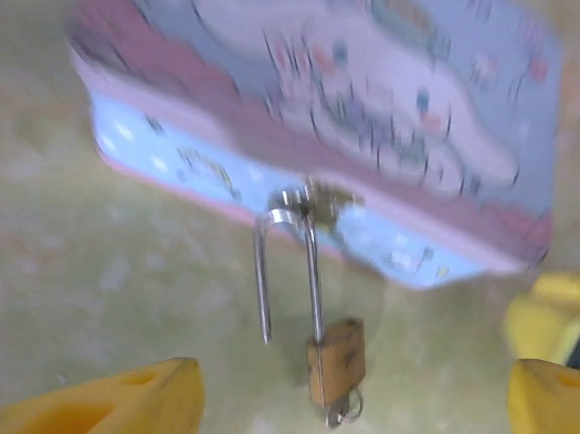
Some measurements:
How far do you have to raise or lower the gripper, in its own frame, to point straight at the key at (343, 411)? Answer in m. Down 0.09 metres
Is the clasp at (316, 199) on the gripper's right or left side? Left
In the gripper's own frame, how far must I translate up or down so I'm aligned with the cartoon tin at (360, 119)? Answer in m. Up 0.03 metres
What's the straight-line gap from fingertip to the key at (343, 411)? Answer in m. 0.10 metres
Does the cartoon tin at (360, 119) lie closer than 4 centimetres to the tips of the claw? No
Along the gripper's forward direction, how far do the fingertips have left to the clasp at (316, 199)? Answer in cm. 7 centimetres
